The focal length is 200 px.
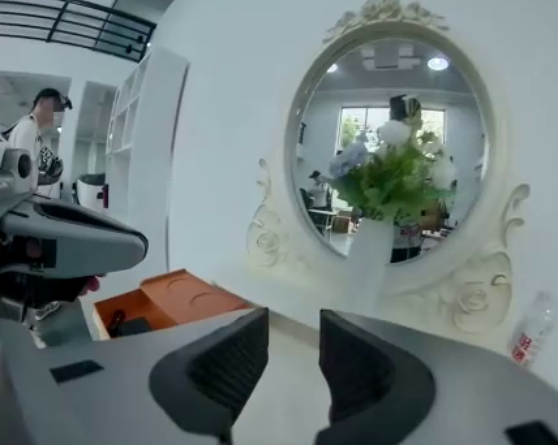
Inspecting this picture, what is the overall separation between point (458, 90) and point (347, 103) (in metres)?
0.257

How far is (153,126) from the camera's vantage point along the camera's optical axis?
1.011m

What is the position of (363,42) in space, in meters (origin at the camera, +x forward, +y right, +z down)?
(0.361, 0.205, -0.459)

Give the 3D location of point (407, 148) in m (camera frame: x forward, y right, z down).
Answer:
(0.229, 0.176, -0.102)

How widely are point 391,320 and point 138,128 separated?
1.418m

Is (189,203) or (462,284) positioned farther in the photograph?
(189,203)

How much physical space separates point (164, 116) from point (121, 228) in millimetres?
1263

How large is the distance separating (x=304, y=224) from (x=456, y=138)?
391 millimetres

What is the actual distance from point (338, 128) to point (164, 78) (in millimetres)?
1201

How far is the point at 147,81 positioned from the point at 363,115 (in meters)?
1.234

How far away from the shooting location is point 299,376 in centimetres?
32.1

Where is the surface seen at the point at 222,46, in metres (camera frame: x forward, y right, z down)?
(0.778, -0.305, -0.889)

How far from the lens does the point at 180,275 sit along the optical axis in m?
0.521

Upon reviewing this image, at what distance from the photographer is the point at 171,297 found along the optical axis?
0.418 metres

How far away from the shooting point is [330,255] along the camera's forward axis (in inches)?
17.63

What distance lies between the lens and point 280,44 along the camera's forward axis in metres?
0.501

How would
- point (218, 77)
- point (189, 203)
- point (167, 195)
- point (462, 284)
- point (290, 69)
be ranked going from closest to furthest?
point (462, 284)
point (290, 69)
point (218, 77)
point (189, 203)
point (167, 195)

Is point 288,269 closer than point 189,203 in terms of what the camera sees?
Yes

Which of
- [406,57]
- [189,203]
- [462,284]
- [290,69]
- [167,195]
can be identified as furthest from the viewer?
[167,195]

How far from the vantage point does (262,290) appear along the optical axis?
469mm

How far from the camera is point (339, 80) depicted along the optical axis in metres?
0.421

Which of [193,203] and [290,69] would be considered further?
[193,203]

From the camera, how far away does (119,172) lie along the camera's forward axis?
4.402ft
